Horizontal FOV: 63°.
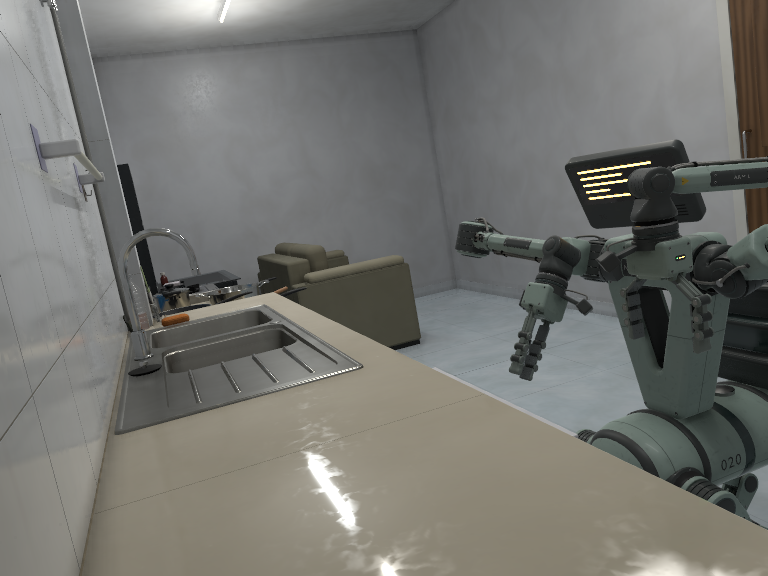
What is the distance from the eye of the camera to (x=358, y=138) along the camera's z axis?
630.1 cm

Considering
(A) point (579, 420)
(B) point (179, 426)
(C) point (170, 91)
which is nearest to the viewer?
(B) point (179, 426)

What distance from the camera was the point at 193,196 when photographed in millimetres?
5801

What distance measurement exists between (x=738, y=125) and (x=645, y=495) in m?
3.214

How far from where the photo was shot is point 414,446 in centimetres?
87.7

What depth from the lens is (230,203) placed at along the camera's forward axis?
592.1 cm

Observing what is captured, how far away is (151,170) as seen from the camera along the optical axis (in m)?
5.658

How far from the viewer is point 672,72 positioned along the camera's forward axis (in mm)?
3605

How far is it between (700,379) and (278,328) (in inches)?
46.38

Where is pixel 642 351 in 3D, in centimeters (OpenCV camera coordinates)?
(61.8, 15.2, 151.2)

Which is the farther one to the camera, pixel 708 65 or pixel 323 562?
pixel 708 65

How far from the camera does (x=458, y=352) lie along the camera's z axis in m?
4.313

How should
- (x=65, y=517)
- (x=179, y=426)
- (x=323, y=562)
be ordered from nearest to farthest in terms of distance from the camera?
1. (x=323, y=562)
2. (x=65, y=517)
3. (x=179, y=426)

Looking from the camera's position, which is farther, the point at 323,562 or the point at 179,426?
the point at 179,426

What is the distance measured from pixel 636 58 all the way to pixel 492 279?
2.641 m

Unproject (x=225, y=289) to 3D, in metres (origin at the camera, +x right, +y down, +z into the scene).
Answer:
(-0.868, 0.008, 3.460)

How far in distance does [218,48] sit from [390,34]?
1.708 metres

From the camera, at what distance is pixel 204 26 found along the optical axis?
509.7 centimetres

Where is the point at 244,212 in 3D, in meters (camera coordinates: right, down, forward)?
(-1.319, -0.714, 5.973)

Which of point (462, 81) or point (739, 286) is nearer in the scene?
point (739, 286)

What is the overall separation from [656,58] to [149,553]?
12.702 feet

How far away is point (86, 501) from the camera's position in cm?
82.7

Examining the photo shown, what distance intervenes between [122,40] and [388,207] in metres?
2.813
